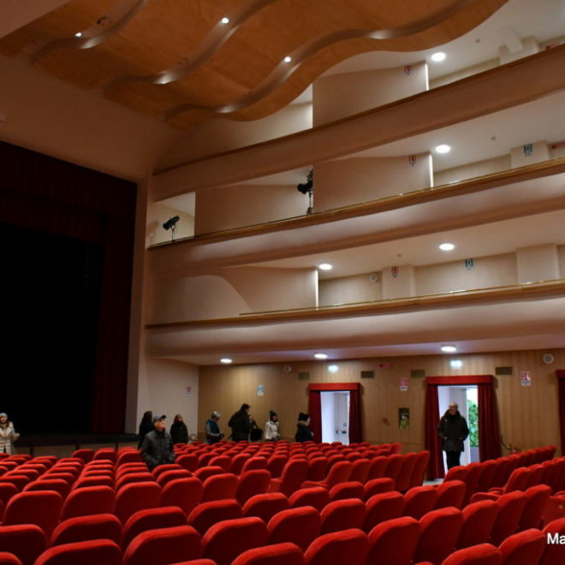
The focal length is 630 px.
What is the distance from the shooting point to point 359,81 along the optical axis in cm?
1645

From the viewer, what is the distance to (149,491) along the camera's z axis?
512 cm

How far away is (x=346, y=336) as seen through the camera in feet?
47.2

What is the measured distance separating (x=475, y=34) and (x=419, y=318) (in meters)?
6.95

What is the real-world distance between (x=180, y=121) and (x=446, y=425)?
435 inches

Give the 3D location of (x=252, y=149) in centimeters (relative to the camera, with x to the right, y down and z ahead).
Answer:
(-79, -356, 1670)

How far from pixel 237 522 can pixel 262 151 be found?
14010mm

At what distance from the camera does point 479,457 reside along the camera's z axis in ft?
45.5

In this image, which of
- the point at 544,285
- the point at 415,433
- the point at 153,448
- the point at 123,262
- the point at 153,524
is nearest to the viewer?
the point at 153,524

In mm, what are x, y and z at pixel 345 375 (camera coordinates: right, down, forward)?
(1650, 2435, 16391)

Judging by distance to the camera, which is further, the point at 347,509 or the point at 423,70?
the point at 423,70

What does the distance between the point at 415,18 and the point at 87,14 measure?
6755mm

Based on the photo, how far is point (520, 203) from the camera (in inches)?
475

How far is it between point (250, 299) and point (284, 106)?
535 cm

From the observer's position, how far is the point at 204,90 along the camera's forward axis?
15914mm

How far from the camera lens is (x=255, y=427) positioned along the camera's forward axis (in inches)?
679

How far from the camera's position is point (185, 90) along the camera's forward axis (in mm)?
15930

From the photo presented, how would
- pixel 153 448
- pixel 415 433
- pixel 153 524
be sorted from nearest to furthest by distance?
1. pixel 153 524
2. pixel 153 448
3. pixel 415 433

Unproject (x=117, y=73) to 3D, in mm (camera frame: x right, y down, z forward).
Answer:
(-3985, -5061, 15117)

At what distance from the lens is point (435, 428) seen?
47.8ft

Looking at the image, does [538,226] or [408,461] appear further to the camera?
[538,226]

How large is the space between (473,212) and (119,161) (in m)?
10.1

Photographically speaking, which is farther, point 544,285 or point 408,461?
point 544,285
